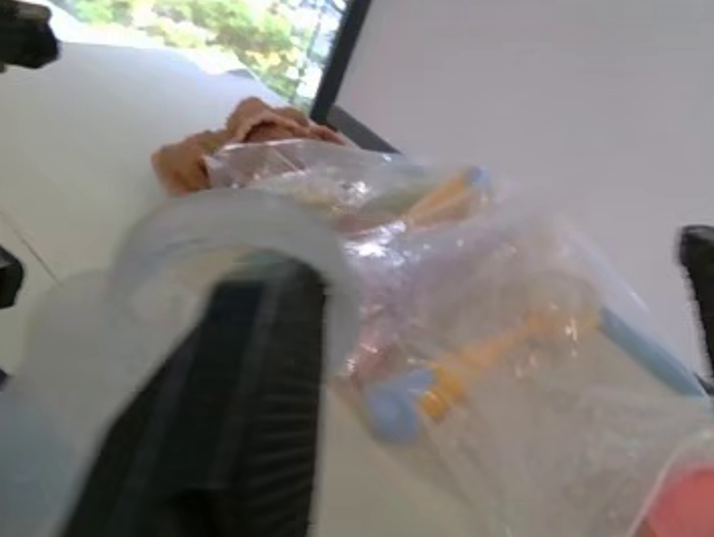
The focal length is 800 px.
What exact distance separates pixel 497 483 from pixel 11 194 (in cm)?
36.8

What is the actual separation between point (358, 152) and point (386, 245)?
9.9 centimetres

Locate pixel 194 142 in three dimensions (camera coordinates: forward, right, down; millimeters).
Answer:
(600, -120, -95)

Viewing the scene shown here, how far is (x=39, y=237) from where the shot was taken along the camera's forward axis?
0.51 metres

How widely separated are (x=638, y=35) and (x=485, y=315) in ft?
1.04

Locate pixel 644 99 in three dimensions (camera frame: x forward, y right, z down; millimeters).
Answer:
(660, 247, -145)

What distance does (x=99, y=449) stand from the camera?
0.231 feet

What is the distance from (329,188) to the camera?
0.57 metres

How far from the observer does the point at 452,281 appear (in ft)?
1.72

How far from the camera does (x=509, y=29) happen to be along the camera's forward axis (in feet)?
2.46

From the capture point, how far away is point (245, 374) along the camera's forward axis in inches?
2.85

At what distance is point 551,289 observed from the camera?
562mm

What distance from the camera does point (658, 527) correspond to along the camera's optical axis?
1.391 feet

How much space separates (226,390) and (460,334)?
43.1 cm

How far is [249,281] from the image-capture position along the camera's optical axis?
8.5cm

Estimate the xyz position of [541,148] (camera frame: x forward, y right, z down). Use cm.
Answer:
(73.2, 17.4, -11.3)
